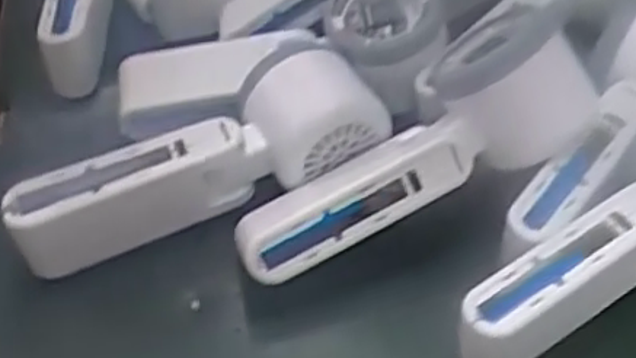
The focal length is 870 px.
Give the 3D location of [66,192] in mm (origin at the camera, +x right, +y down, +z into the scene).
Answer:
(-106, 6, 369)

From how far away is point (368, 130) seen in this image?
1.258ft

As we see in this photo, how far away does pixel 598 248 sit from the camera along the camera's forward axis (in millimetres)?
330

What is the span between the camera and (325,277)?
1.199 feet

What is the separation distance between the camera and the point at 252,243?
35.5 cm

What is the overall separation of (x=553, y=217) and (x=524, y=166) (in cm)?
3.7

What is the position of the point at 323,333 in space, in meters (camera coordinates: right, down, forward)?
(0.002, 0.064, 0.363)

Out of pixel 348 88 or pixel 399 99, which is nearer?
pixel 348 88

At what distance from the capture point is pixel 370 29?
1.373ft

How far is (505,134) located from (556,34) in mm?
47

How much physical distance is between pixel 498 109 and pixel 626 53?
8.5cm

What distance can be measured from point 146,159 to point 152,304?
0.063 meters

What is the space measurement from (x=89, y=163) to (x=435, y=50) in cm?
16.8

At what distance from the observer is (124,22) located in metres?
0.516

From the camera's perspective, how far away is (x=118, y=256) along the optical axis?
0.390m

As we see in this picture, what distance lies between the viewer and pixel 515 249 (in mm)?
338

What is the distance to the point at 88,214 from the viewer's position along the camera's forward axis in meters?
0.370

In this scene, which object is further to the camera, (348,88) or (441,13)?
(441,13)

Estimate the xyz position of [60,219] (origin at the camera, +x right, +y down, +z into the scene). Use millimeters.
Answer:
(-108, 17, 368)

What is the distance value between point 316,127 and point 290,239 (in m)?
0.051

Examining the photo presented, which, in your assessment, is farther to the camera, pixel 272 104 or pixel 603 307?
pixel 272 104
